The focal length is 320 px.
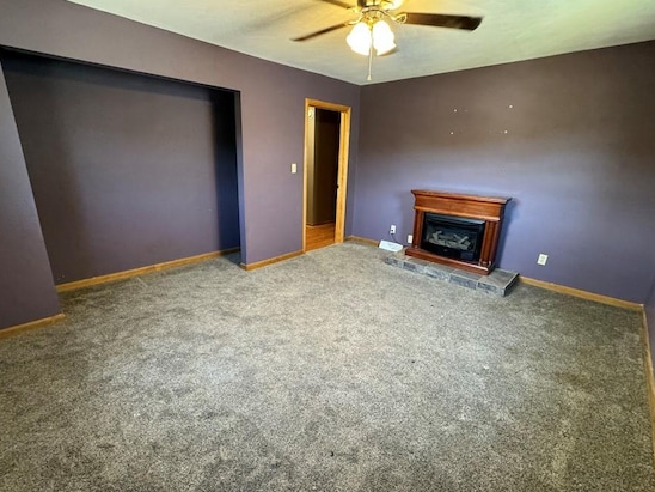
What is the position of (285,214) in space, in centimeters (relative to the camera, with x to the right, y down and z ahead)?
(-56, -40, 411)

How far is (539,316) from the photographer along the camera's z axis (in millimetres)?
2923

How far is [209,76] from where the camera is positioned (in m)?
2.98

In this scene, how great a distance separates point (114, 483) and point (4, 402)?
38.1 inches

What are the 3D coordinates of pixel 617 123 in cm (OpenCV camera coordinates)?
(262, -110, 302)

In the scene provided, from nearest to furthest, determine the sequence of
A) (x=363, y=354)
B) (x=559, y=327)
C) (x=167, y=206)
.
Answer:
(x=363, y=354), (x=559, y=327), (x=167, y=206)

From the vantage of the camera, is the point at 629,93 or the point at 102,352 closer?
the point at 102,352

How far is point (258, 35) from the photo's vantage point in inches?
107

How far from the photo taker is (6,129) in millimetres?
2035

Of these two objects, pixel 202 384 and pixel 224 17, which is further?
pixel 224 17

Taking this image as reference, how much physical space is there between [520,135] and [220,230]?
371 cm

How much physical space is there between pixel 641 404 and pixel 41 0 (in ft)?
14.8

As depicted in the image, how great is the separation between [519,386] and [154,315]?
2784mm

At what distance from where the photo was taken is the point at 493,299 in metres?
3.22

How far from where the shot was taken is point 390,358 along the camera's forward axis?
2255 mm

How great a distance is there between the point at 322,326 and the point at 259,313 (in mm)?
587

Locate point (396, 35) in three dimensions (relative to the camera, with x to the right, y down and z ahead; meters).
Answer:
(0.55, -1.72, 2.64)

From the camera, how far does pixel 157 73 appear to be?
2.65 meters

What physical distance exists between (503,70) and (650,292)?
256 centimetres

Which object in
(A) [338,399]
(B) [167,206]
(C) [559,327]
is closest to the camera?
(A) [338,399]

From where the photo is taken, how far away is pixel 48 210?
2.87 metres

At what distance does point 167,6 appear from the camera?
219 centimetres

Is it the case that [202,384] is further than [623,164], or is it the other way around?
[623,164]
